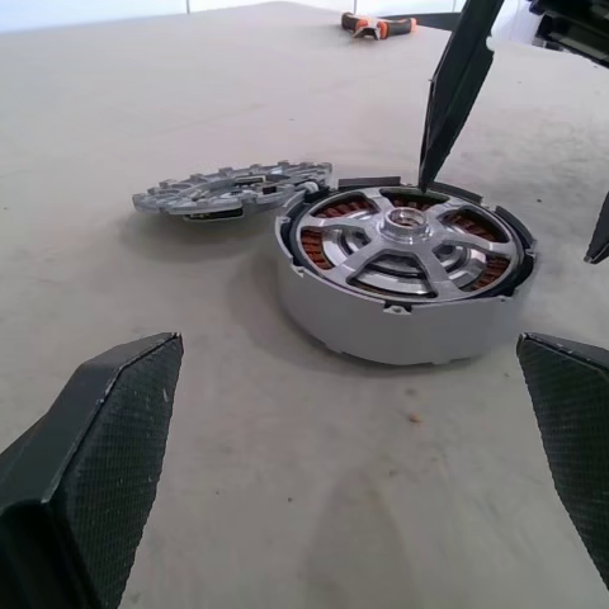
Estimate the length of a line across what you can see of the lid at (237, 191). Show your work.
True span ≈ 8.7 cm
Edges: (136, 208), (330, 176)
Span in pixels = √((330 - 136)² + (208 - 176)²) = 197 px
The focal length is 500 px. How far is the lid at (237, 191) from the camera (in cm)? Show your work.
Distance = focal length × true span / span in pixels = 500 × 8.7 / 197 = 22.1 cm
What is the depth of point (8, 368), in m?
0.162
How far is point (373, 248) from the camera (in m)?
0.179
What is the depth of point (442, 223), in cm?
19.7
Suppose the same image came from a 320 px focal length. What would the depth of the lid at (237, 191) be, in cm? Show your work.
Distance = focal length × true span / span in pixels = 320 × 8.7 / 197 = 14.1 cm
